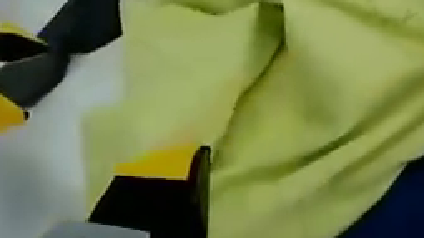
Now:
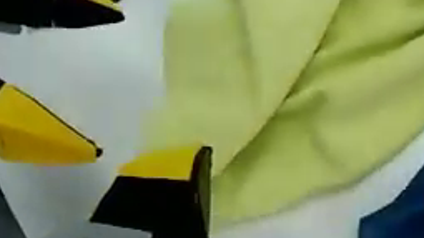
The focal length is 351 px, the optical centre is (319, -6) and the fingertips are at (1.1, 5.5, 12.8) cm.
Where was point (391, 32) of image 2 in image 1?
[279, 157]
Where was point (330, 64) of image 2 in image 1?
[219, 188]
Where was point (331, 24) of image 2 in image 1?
[222, 145]
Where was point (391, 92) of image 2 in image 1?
[277, 221]
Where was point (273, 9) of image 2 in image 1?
[168, 123]
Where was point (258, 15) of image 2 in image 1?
[155, 130]
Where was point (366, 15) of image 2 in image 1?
[259, 134]
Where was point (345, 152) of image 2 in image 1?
out of view
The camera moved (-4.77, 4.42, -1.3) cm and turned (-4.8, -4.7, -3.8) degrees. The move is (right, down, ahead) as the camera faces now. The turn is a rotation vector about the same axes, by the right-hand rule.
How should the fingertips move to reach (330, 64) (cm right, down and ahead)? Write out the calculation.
Match in image 1: (219, 188)
Lens distortion: too large to triangulate
Estimated depth: about 17.5 cm
Right of the camera = (x - centre x) * depth / focal length = (330 - 319) * 17.5 / 351 = 0.5 cm
Down from the camera = (y - centre y) * depth / focal length = (64 - (-6)) * 17.5 / 351 = 3.5 cm
From the fingertips = (right, down, depth) - fingertips = (0.5, 3.5, 17.5) - (1.1, 5.5, 12.8) = (-0.6, -2.0, 4.7) cm
Between the fingers? no
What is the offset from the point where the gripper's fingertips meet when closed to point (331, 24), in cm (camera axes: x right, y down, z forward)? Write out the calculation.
Match in image 1: (222, 145)
Lens distortion: too large to triangulate
Estimated depth: about 19.8 cm
Right of the camera = (x - centre x) * depth / focal length = (331 - 319) * 19.8 / 351 = 0.7 cm
Down from the camera = (y - centre y) * depth / focal length = (24 - (-6)) * 19.8 / 351 = 1.7 cm
From the fingertips = (right, down, depth) - fingertips = (0.7, 1.7, 19.8) - (1.1, 5.5, 12.8) = (-0.4, -3.8, 7.0) cm
Between the fingers? no
